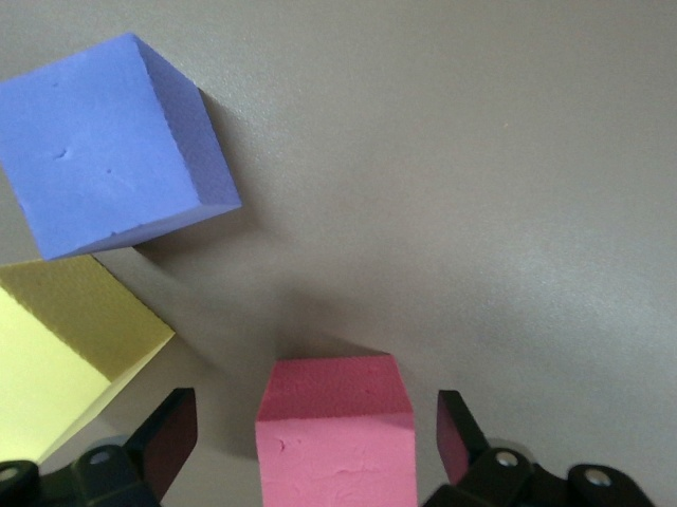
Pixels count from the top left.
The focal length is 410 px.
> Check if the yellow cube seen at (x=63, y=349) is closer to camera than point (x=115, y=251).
yes
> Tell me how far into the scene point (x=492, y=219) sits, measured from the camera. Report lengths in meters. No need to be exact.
The camera is 0.20 meters from point (x=492, y=219).
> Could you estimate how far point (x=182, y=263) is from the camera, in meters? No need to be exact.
Approximately 0.20 meters.
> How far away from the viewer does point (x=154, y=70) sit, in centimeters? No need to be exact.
14 centimeters from the camera.
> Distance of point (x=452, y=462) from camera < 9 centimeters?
no
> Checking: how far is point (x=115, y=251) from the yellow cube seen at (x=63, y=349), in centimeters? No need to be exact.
I'd say 7 centimeters.
